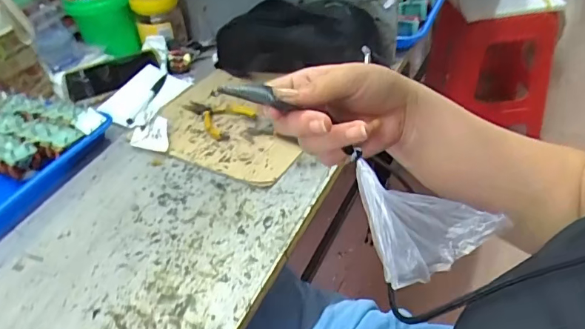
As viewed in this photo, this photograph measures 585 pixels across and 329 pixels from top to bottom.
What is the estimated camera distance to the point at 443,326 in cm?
46.8

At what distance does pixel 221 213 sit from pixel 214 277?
8.7 centimetres

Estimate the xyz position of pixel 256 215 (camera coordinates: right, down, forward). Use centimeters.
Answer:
(-4.0, 5.6, 47.8)

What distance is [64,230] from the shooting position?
0.49m

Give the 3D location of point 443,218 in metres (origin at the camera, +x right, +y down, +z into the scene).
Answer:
(0.116, 0.042, 0.334)

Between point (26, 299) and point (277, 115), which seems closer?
point (277, 115)

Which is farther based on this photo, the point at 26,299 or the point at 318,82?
the point at 26,299

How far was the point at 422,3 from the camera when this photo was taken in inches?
29.19

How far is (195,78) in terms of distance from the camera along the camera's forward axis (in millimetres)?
752

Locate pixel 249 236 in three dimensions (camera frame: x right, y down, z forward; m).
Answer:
(-0.046, 0.077, 0.456)

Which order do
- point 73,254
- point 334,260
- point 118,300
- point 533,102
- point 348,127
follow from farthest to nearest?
point 533,102, point 334,260, point 73,254, point 118,300, point 348,127

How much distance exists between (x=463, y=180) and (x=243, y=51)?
45.6cm

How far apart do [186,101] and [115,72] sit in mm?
294

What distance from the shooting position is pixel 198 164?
22.03 inches

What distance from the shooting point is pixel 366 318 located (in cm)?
50.3

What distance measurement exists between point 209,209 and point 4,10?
0.48m

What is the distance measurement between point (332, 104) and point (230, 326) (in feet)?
0.70

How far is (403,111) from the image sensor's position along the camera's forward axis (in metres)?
0.33

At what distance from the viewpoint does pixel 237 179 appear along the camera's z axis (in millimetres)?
521

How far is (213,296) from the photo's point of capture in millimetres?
406

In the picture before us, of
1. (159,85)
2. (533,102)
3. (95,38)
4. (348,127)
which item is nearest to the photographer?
(348,127)

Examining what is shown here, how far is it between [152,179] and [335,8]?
0.34m
